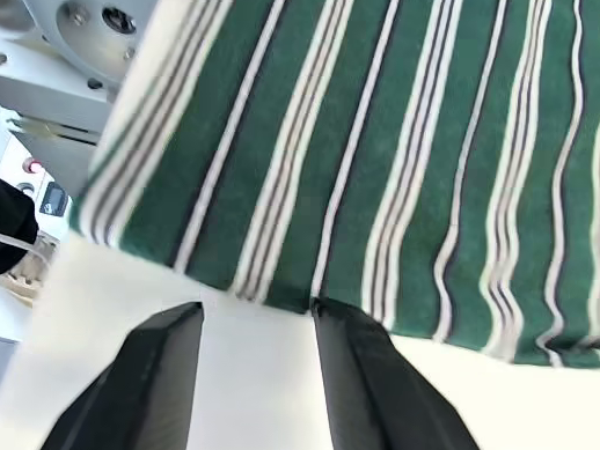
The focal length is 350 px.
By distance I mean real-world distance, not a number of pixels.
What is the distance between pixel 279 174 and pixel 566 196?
11.2 cm

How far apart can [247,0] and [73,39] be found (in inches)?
4.68

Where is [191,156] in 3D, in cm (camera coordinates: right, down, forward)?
(-3.3, -2.0, 10.7)

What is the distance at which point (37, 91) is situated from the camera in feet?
0.715

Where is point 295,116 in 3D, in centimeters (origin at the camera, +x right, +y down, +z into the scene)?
(-0.2, -3.5, 12.1)

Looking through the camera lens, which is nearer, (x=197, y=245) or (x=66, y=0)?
(x=197, y=245)

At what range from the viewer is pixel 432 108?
13.8 centimetres

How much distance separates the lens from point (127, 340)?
0.067 m

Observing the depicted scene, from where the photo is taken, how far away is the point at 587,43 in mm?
168

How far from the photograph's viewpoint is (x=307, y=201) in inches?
4.45

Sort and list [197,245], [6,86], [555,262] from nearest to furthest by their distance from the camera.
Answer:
[197,245] → [555,262] → [6,86]

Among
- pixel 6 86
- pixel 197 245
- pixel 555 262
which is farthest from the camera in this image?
pixel 6 86

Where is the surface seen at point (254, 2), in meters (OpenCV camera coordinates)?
(-0.016, -0.075, 0.129)

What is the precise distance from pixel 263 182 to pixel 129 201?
40 mm

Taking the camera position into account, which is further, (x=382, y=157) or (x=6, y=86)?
(x=6, y=86)

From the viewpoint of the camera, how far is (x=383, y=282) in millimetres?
112

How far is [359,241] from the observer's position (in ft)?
0.375

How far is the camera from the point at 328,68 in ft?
0.427

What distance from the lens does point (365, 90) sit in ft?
0.435

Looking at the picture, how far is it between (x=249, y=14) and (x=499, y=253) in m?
0.119

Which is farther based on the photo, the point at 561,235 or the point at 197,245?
the point at 561,235

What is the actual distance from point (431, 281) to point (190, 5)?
122 mm

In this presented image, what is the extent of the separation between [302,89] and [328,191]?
0.120 ft
